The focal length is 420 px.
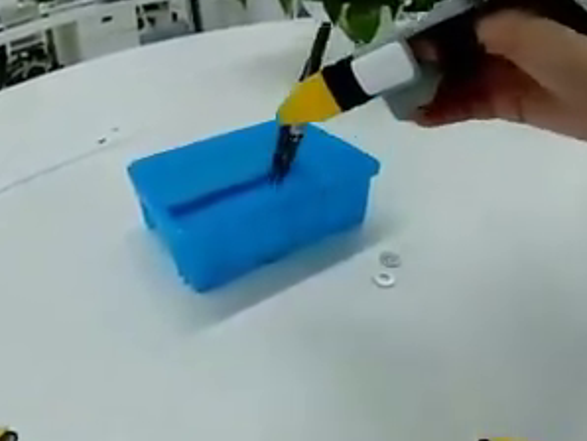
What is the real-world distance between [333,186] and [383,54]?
121 millimetres

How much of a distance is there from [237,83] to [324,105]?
0.456 meters

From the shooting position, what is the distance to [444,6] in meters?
0.169

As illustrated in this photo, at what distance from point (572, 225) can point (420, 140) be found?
20.4cm

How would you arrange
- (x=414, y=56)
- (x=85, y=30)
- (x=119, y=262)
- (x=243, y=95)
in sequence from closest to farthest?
(x=414, y=56)
(x=119, y=262)
(x=243, y=95)
(x=85, y=30)

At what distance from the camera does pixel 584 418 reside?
189 millimetres

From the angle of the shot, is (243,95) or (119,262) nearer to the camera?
(119,262)

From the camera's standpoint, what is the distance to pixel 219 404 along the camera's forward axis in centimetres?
20.9

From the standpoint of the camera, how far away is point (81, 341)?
0.238m

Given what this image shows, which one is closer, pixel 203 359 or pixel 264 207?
pixel 203 359

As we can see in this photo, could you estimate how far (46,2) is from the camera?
3731mm

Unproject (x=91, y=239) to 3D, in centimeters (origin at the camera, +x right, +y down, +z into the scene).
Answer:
(-17.1, 1.5, 32.3)

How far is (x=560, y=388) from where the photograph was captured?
0.208 meters

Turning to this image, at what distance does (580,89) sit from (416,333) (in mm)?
173

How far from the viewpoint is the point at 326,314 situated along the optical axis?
0.264 metres

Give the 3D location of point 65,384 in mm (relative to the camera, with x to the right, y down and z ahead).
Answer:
(-136, 100, 210)

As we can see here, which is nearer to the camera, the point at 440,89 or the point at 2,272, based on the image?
the point at 440,89

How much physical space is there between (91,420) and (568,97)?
30.2 cm

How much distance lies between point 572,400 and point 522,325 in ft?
0.217

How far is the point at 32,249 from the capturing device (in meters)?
0.312

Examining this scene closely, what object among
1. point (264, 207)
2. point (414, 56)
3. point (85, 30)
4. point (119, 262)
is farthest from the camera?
point (85, 30)

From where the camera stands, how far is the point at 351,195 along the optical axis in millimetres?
314

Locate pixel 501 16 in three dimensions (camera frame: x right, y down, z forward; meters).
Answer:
(0.099, -0.094, 0.160)
